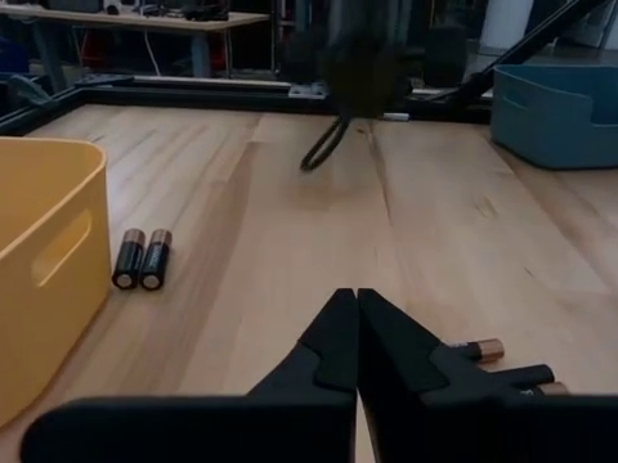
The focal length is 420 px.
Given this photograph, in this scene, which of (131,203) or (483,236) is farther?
(131,203)

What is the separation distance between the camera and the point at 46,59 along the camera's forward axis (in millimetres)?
2841

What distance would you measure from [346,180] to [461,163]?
133 mm

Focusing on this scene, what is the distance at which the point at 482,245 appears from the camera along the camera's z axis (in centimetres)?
30.0

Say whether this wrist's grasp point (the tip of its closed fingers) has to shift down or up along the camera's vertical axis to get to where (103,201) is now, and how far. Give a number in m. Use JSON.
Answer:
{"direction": "up", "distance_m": 0.035}

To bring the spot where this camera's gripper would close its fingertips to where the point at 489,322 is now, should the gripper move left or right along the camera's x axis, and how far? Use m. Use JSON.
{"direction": "right", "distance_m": 0.090}

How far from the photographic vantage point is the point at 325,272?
0.873 feet

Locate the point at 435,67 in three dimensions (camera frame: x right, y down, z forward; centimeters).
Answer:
(12.3, -15.9, 40.2)

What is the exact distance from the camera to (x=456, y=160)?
1.449 feet

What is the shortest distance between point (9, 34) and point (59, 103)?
3.262 m

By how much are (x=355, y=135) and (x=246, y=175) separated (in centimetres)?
16.9

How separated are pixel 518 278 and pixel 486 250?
3.4cm

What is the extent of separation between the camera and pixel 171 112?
21.63 inches

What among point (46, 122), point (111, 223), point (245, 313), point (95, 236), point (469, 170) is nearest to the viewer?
point (95, 236)

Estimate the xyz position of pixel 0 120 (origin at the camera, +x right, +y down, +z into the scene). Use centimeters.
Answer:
(-32.5, -11.7, 44.1)

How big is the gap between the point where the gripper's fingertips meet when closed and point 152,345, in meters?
0.139

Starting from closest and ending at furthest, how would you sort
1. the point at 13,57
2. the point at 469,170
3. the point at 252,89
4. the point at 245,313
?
the point at 245,313 → the point at 469,170 → the point at 252,89 → the point at 13,57

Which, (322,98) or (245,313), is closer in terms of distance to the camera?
(245,313)

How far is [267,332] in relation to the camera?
0.220 metres

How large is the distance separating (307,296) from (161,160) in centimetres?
24.6

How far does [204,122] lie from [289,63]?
14.3cm

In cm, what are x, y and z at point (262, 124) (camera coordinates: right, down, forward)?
(-5.8, -13.4, 52.1)

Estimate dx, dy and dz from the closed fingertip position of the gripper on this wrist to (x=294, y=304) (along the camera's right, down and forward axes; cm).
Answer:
(-2.0, 2.2, 13.0)

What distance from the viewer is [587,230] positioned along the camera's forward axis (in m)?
0.324

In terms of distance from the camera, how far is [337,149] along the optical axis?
455 mm

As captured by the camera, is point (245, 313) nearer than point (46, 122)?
Yes

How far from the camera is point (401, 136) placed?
49.7 centimetres
